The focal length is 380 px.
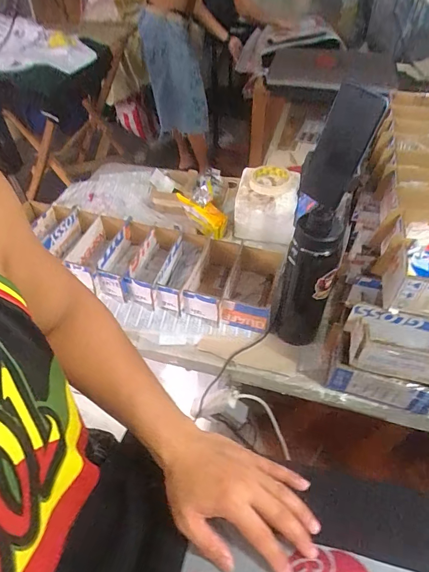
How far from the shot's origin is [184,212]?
943 millimetres

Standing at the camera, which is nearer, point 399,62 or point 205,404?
point 205,404

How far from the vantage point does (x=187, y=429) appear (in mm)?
413

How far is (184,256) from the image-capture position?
0.84 meters

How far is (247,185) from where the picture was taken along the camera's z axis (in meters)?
0.86

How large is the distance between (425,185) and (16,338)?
26.53 inches

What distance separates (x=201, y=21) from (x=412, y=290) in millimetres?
2337

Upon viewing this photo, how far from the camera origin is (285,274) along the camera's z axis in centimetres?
67.9

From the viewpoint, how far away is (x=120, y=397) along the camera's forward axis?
1.337 ft

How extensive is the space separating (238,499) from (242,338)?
14.29 inches

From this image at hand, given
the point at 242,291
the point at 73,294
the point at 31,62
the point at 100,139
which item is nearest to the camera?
the point at 73,294

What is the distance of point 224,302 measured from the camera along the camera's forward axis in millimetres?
690

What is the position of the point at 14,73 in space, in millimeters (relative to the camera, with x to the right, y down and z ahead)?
(-852, -907, 1600)

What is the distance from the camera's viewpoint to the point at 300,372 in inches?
26.12

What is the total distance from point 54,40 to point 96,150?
2.979 feet

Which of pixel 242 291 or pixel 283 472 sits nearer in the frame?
pixel 283 472

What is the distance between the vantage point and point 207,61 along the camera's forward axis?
252.6 centimetres

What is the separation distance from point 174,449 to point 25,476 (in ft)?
0.63

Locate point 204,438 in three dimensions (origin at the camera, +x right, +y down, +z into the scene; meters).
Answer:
(-0.011, 0.168, 0.414)

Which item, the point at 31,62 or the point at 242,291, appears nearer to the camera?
the point at 242,291

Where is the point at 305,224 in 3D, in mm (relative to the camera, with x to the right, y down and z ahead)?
(130, -88, 534)

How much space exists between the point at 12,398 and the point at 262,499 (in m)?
0.28

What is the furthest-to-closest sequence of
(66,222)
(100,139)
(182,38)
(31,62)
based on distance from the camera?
(100,139) → (182,38) → (31,62) → (66,222)
